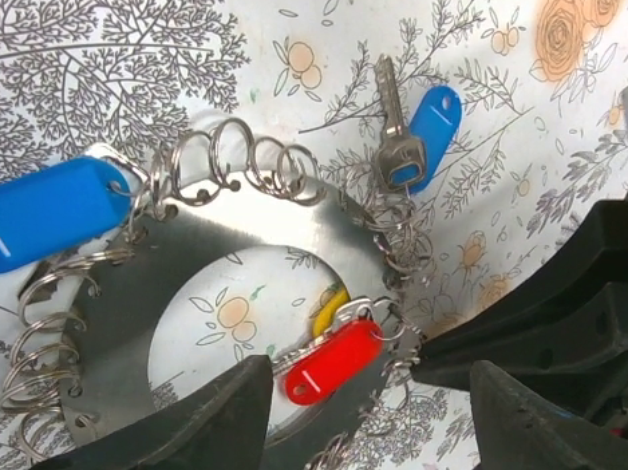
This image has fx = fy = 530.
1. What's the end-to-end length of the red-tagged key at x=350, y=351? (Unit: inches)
Roughly 1.9 inches.
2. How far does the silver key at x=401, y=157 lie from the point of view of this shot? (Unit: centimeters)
21.8 centimeters or so.
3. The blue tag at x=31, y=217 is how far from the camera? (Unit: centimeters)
Its depth is about 14.0 centimeters.
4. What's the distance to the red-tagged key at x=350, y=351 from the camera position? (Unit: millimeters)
The red-tagged key at x=350, y=351 sits about 227 millimeters away.
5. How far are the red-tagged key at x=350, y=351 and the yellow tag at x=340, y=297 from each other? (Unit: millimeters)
Somewhere around 23 millimeters.
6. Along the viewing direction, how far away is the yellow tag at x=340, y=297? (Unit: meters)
I'd estimate 0.227 meters.
